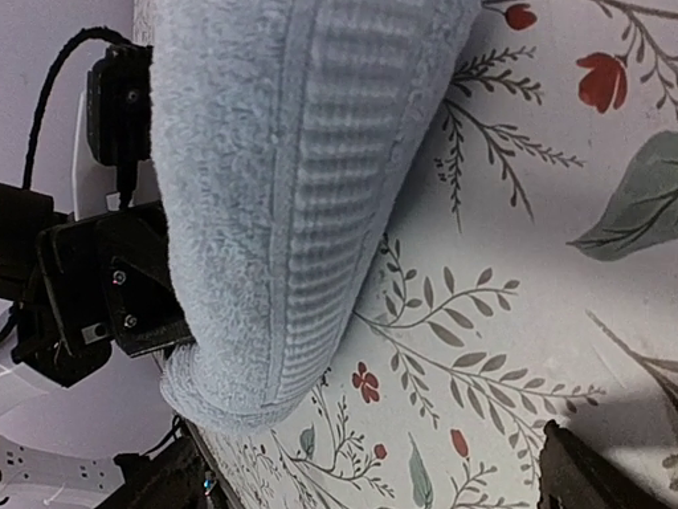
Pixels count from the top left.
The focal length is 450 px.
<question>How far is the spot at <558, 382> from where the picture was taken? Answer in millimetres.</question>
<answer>about 92 millimetres</answer>
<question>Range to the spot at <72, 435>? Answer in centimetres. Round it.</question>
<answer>about 67 centimetres</answer>
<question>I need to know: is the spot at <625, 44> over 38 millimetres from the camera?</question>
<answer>yes</answer>
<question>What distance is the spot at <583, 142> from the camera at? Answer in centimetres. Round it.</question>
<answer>about 8 centimetres</answer>
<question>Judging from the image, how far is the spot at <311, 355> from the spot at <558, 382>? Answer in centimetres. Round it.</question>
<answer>about 7 centimetres</answer>
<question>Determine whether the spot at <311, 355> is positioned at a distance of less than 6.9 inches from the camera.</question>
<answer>yes</answer>
